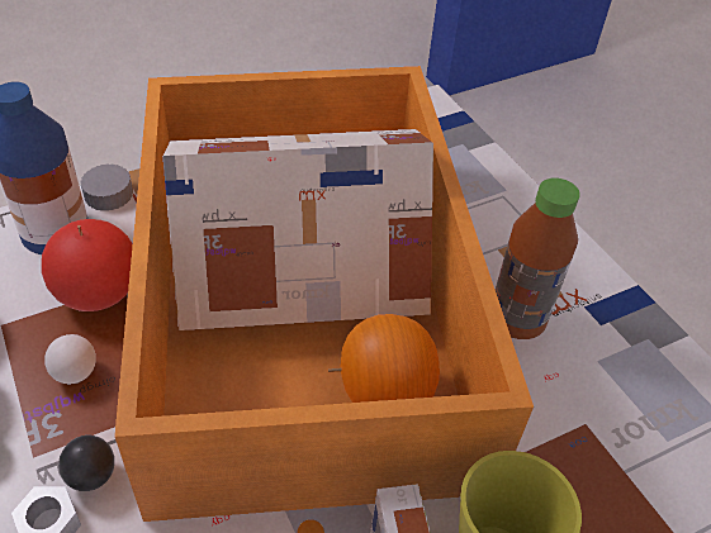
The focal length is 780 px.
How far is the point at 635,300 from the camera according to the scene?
2.368 ft

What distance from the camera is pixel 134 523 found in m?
0.553

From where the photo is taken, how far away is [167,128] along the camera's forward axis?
29.42 inches

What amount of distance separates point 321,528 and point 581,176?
1391mm

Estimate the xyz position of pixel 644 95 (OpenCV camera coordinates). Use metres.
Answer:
(0.731, -0.434, 2.007)

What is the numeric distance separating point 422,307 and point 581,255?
0.643 feet

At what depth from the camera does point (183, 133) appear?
29.70 inches

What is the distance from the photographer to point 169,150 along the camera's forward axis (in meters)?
0.601

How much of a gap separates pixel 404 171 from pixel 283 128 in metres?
0.201

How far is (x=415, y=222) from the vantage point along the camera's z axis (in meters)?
0.626

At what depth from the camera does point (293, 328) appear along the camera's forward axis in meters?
0.674

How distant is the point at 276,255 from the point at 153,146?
0.147 m

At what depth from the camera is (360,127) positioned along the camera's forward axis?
2.555ft

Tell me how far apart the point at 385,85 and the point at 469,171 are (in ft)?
0.477

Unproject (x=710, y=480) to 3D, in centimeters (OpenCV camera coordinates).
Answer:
(26.5, 16.0, 60.6)

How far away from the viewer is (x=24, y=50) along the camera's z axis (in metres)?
2.025

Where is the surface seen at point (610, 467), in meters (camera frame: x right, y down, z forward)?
(0.192, 0.152, 0.607)

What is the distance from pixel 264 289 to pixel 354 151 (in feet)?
0.437
